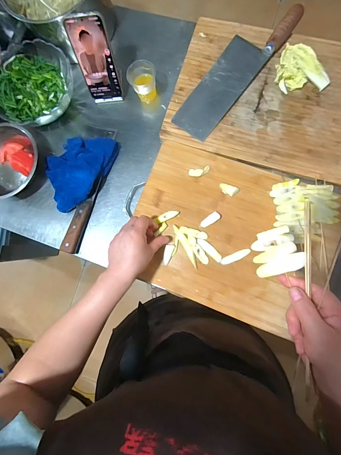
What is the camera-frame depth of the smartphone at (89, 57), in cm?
49.7
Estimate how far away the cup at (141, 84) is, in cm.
52.7
